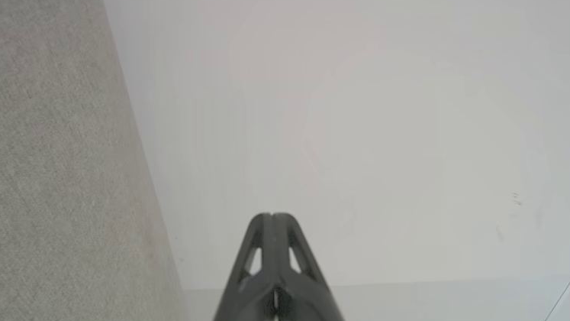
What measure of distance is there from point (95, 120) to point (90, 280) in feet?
0.41

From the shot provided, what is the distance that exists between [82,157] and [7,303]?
114 mm

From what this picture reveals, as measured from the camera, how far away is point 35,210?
0.722ft

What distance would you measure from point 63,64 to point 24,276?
0.15 meters

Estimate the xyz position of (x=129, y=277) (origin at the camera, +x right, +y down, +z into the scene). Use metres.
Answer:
(-0.140, 0.105, 0.331)

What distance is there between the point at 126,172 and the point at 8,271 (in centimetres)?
15.6

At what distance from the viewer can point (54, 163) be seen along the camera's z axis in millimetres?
241

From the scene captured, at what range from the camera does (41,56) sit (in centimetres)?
23.8

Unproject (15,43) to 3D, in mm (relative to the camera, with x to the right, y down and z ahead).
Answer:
(-160, -69, 215)

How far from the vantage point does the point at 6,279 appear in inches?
7.58

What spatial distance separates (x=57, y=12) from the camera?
0.856 ft

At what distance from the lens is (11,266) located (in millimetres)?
197

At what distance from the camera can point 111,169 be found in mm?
313

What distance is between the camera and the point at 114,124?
33.0 centimetres

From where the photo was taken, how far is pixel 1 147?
0.20 metres

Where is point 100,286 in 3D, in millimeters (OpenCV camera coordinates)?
(-142, 97, 281)
